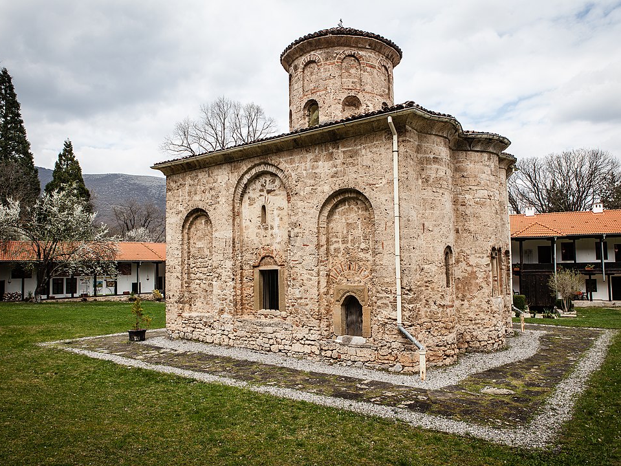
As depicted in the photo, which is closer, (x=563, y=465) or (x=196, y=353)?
(x=563, y=465)

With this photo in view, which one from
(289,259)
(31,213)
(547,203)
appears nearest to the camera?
(289,259)

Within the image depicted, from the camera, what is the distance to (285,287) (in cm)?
1153

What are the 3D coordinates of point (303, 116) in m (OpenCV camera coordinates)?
(-0.21, -3.60, 13.41)

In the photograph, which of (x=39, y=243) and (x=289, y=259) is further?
(x=39, y=243)

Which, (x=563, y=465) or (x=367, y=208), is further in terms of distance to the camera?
(x=367, y=208)

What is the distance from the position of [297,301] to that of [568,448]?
6.63 meters

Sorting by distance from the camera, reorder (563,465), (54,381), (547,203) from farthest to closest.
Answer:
(547,203) > (54,381) > (563,465)

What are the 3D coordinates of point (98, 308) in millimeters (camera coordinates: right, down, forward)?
(-12287, 4369, 25110)

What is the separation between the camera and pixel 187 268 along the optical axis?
14.0 metres

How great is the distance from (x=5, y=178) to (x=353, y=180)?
3177 cm

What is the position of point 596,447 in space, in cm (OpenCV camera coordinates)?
(373, 279, 565)

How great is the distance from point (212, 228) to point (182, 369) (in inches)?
183

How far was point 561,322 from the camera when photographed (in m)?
17.9

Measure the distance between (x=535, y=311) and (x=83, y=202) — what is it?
3038 centimetres

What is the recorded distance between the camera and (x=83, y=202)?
31619 mm

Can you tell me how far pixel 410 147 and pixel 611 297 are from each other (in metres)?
23.2

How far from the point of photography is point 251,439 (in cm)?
603

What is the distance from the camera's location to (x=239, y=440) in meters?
6.01

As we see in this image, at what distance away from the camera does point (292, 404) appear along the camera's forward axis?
7.49 metres

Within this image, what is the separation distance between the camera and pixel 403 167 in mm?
9839

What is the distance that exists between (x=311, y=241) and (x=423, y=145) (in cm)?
361

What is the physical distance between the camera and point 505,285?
1365 cm
